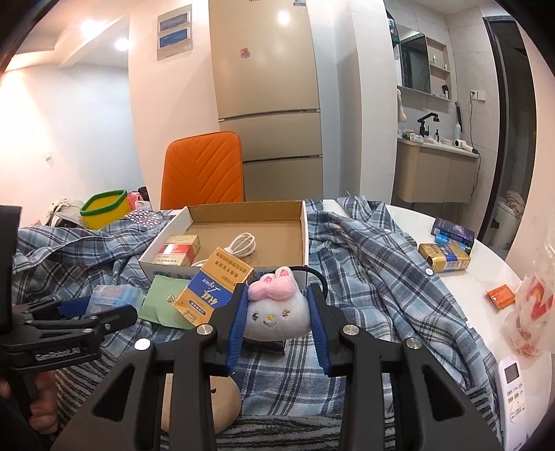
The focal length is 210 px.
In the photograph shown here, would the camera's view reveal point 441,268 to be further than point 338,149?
No

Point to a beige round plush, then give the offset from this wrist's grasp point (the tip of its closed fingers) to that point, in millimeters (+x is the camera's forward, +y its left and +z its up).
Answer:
[222, 396], offset (-3, 44, -89)

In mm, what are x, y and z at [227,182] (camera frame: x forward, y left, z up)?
(663, 160, 166)

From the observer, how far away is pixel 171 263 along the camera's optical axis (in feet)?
0.92

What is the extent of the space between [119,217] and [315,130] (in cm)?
93.8

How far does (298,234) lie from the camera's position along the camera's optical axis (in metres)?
0.37

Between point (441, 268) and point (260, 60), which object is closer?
point (441, 268)

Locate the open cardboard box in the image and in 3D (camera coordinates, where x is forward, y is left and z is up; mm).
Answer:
(243, 208), at (403, 65, 48)

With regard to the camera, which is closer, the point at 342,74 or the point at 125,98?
the point at 342,74

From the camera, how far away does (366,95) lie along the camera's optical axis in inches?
36.07

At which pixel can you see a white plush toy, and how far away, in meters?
(276, 312), 0.103 meters

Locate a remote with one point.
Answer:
[513,382]

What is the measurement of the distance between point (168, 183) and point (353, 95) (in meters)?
1.12

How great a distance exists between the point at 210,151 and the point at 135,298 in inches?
24.17

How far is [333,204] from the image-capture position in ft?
1.58

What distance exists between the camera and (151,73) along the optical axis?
1114 millimetres

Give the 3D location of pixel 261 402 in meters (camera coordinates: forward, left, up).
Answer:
(0.136, 0.014, -0.141)

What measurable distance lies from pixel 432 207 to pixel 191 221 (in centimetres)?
214.2

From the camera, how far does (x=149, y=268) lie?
263 mm

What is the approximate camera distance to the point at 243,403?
132 mm

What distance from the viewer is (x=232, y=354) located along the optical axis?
69mm
